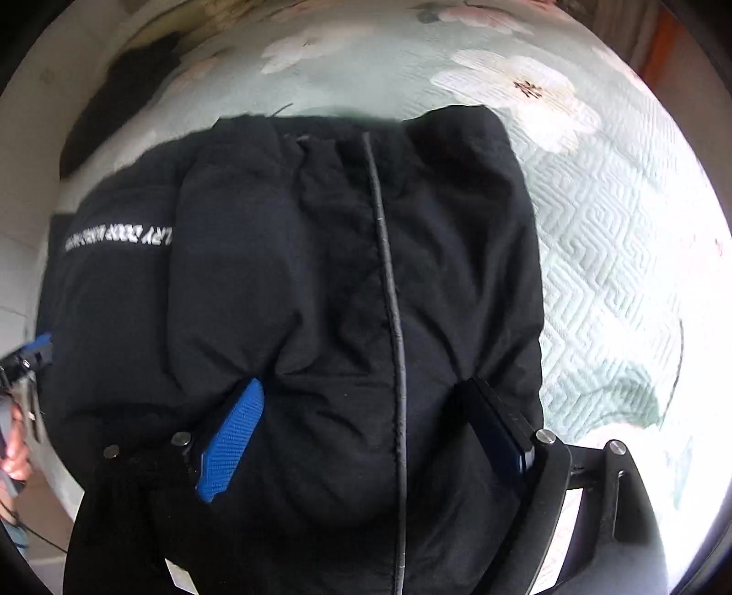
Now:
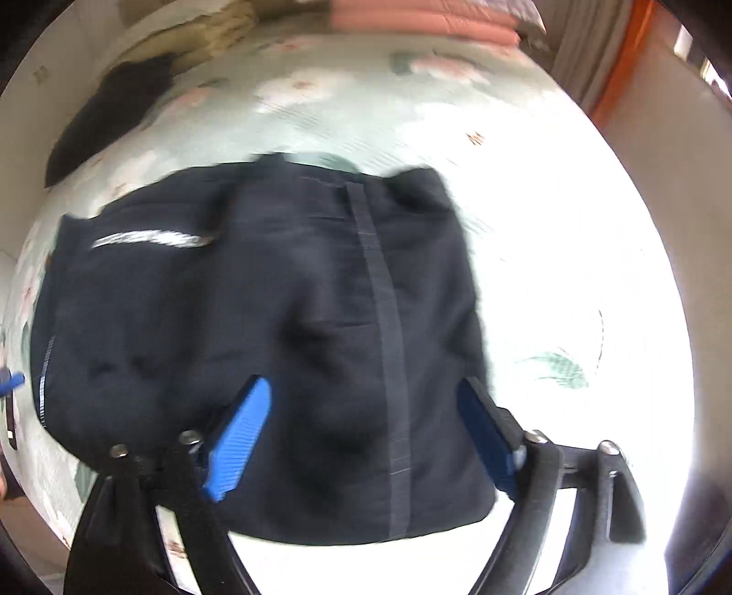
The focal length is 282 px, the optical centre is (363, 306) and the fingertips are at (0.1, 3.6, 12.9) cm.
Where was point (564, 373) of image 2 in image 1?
[636, 406]
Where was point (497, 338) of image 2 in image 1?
[564, 363]
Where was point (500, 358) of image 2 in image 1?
[563, 389]
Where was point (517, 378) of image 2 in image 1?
[580, 415]
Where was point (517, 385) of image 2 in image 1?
[580, 423]
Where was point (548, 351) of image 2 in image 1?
[623, 377]
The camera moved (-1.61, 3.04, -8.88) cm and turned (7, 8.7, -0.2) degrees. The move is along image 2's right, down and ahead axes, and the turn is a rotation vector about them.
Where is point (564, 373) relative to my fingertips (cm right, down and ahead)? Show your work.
Same point in image 1: (636, 406)
Lens distortion: too large to triangulate
Depth ≈ 25.7 cm
Right of the camera ≈ 23.1 cm
Down from the camera ≈ 7.6 cm
Offset = (right, down, depth) - fingertips = (23.1, 7.6, 25.7) - (0.1, 3.6, 12.9) = (23.0, 4.0, 12.8) cm
Between the fingers? no
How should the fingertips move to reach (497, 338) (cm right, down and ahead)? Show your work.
Same point in image 1: (564, 363)
Lens distortion: too large to triangulate
Depth ≈ 27.7 cm
Right of the camera ≈ 14.4 cm
Down from the camera ≈ 3.4 cm
Offset = (right, down, depth) - fingertips = (14.4, 3.4, 27.7) - (0.1, 3.6, 12.9) = (14.3, -0.2, 14.8) cm
Between the fingers? no
